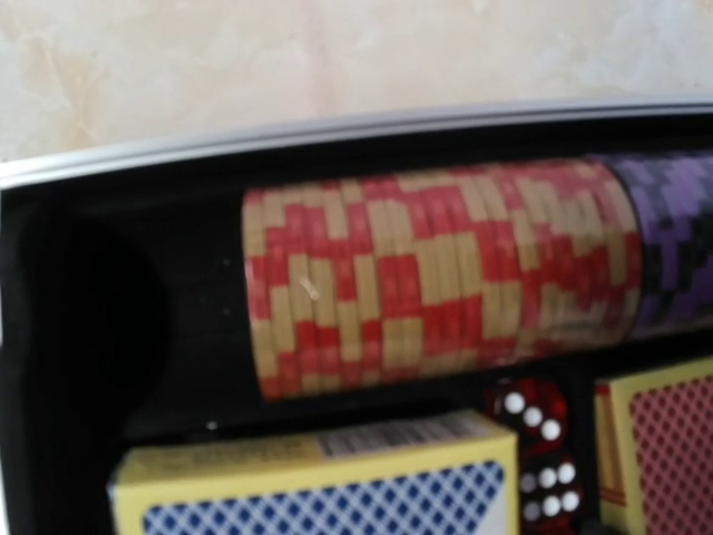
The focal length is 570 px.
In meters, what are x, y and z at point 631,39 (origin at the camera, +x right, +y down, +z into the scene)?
(0.084, -0.068, 0.154)

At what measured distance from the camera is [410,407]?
10.8 cm

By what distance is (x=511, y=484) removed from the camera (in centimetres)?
8.9

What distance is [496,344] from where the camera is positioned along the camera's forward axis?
0.314 feet

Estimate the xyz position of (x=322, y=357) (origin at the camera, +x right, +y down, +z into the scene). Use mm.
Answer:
(-5, 14, 90)

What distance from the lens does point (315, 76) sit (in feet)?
0.466

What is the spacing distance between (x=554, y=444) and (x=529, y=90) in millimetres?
92

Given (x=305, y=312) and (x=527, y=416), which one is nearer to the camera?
(x=305, y=312)

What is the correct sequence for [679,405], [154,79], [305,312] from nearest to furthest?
[305,312]
[679,405]
[154,79]

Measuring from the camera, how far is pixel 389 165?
108 millimetres

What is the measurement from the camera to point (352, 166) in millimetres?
108

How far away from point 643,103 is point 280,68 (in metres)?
0.088

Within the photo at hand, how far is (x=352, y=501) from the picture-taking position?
3.32 inches

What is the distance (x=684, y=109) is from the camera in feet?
0.372

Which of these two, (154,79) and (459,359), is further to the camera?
(154,79)

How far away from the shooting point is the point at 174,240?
0.106 m

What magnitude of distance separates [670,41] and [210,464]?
0.172m

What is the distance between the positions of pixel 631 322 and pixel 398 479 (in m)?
0.051

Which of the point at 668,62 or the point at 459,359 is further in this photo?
the point at 668,62

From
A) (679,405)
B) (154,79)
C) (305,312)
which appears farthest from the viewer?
(154,79)

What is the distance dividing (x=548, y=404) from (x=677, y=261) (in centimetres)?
3.8

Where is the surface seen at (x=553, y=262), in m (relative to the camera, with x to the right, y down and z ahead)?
(0.034, -0.001, 0.092)

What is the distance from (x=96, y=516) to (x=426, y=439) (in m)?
0.062
